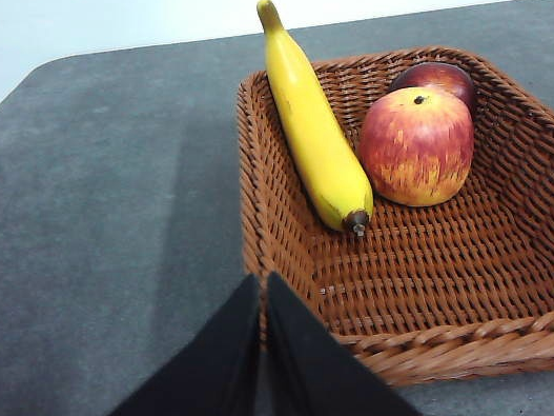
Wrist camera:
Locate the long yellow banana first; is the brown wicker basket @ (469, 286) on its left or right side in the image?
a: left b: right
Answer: b
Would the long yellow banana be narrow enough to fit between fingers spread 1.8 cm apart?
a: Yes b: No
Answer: b
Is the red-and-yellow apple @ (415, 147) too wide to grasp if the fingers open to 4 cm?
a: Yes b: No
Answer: a
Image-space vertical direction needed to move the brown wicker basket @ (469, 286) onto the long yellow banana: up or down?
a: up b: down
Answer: a
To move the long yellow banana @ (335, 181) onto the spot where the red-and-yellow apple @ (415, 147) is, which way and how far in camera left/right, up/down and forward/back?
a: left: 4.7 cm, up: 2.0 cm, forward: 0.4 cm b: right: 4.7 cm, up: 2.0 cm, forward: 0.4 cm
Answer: b
